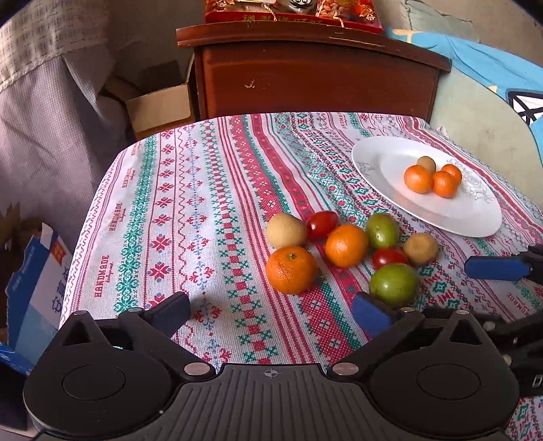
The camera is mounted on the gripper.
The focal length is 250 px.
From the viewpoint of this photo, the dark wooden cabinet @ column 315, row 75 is 32.3 cm away.
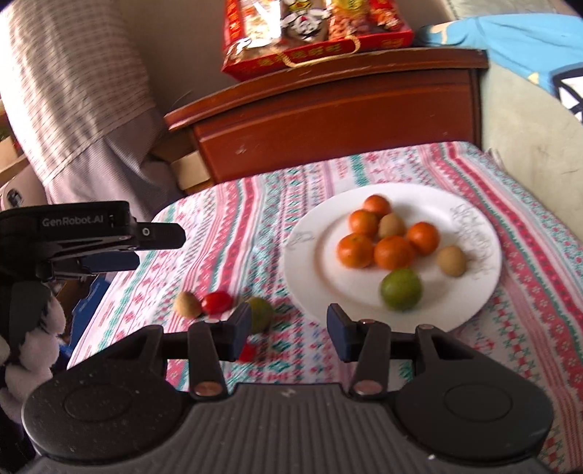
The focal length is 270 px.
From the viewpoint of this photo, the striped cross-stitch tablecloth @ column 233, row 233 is 34.6 cm away.
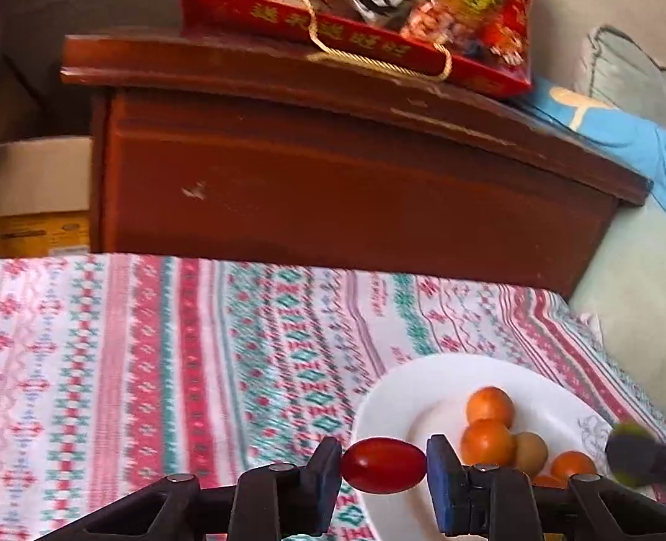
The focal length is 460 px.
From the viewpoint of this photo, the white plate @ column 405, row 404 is 25.5 cm away.
